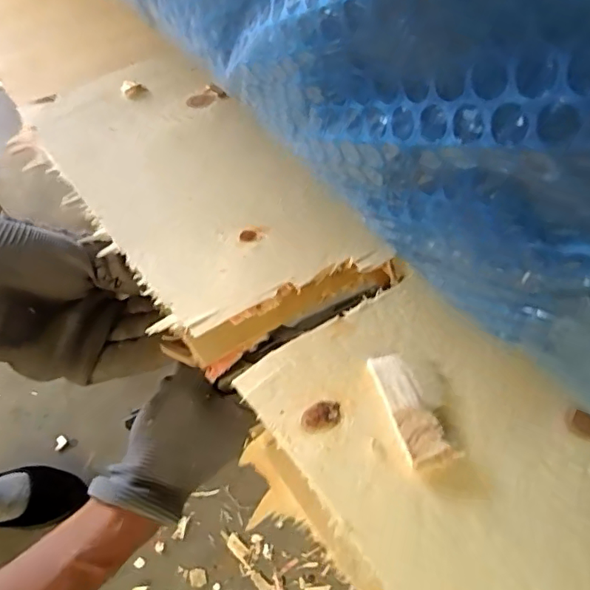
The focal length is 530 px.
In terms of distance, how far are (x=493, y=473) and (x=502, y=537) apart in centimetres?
2.2

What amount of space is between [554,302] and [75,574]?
261mm

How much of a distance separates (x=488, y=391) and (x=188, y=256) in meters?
0.155

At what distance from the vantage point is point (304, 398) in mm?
214

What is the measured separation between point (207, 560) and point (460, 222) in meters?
0.766

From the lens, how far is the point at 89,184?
0.303m

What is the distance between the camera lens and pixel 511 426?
20.5cm

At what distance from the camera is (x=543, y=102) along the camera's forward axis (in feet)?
0.349

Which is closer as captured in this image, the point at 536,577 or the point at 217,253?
the point at 536,577

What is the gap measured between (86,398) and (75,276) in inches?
30.04

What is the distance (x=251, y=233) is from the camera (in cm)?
27.5

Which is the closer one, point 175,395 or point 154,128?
point 175,395

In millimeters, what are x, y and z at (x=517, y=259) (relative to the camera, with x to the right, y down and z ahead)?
(58, -9, 137)

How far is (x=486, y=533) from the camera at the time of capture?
0.182 metres

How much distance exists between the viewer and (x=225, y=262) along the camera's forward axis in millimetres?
263

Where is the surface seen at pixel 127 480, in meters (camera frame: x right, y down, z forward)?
(-0.091, 0.101, 0.286)

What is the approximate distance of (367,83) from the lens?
0.483ft

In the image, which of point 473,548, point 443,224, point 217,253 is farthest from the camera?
point 217,253

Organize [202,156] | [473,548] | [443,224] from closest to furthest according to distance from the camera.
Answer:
[443,224] < [473,548] < [202,156]

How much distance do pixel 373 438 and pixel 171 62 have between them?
1.012 feet

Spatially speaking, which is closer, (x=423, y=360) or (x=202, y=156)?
(x=423, y=360)

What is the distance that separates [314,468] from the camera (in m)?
0.196

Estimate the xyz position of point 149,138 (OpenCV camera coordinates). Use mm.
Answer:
(-91, -98, 332)
